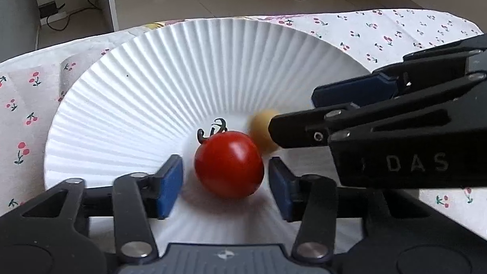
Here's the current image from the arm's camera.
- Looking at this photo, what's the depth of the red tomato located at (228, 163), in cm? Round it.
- 14 cm
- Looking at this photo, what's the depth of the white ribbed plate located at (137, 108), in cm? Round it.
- 19 cm
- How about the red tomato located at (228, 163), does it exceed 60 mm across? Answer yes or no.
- no
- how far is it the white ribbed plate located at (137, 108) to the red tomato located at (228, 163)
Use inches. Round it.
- 3 in
